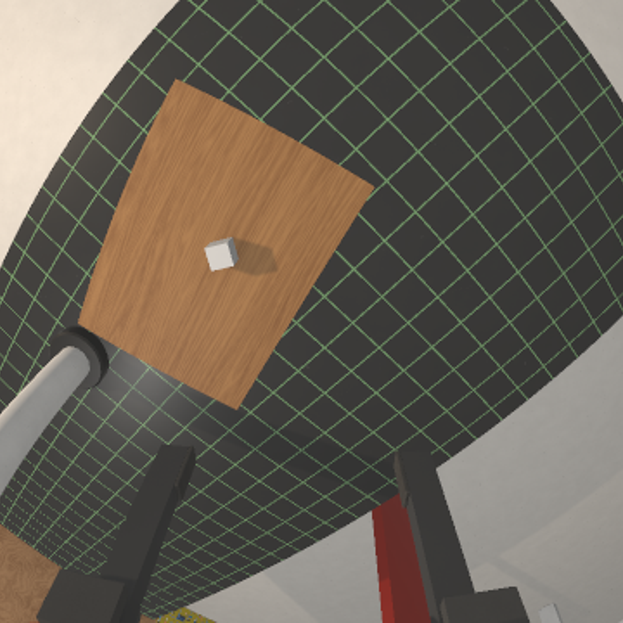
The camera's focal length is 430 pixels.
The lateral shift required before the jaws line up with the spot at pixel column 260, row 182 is 5 cm to the left.
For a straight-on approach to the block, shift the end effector 9 cm to the left and 2 cm up.
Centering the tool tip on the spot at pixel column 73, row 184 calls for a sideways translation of 29 cm to the left.
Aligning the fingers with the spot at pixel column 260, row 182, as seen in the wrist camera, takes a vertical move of 10 cm up.
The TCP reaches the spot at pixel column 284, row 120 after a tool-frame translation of 3 cm to the left, 16 cm up and 32 cm forward.
